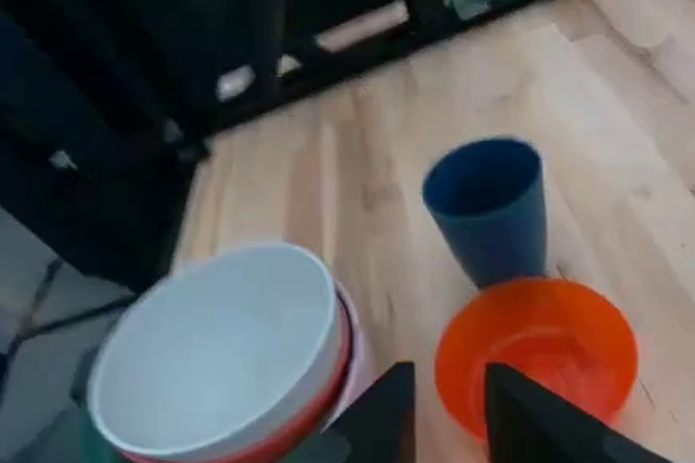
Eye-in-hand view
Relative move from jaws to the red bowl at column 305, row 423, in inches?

For the tool tip to get to the red bowl at column 305, row 423, move it 2.3 in to the left, 4.0 in down and 5.2 in forward.

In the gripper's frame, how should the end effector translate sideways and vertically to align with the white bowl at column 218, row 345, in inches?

Aligning the claw with the white bowl at column 218, row 345 in the gripper frame takes 5.4 in to the left and 4.1 in down.

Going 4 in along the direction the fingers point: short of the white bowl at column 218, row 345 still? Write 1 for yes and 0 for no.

1

